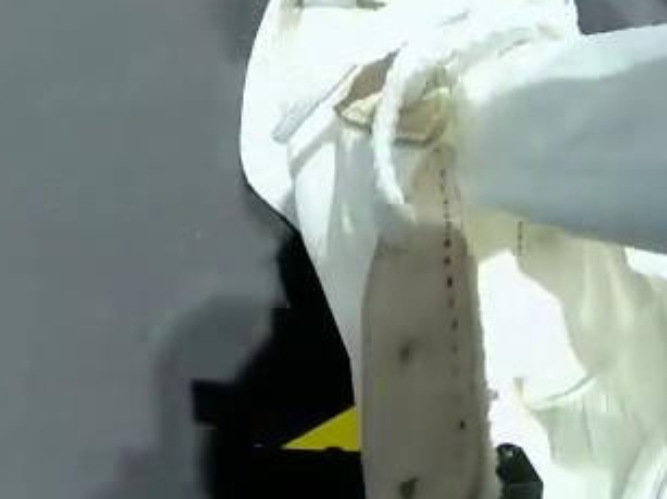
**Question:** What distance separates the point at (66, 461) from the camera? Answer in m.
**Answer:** 0.167m.

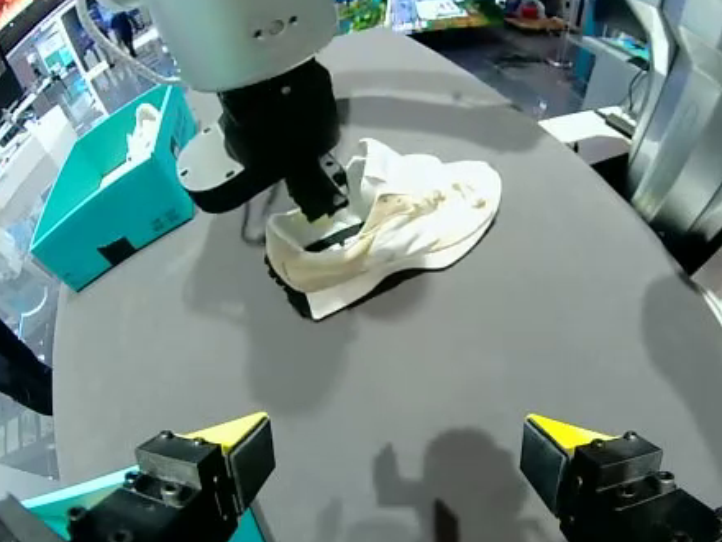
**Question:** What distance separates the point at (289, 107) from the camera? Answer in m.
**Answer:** 0.188m.

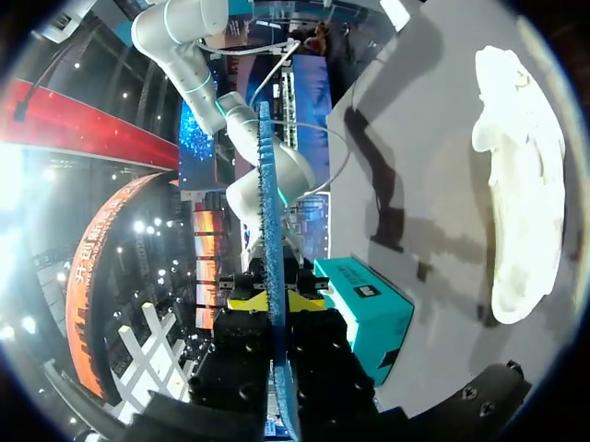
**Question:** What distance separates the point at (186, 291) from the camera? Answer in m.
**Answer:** 5.715m.

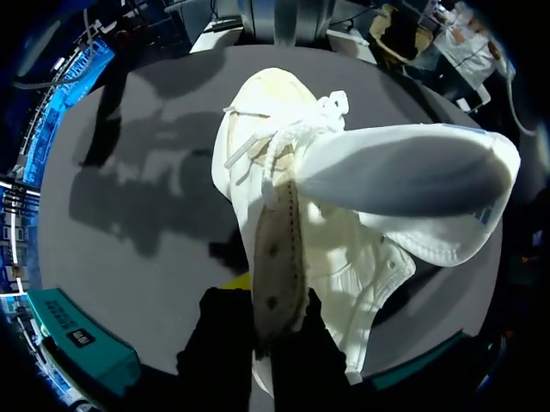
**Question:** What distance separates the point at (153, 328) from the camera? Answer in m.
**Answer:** 0.190m.

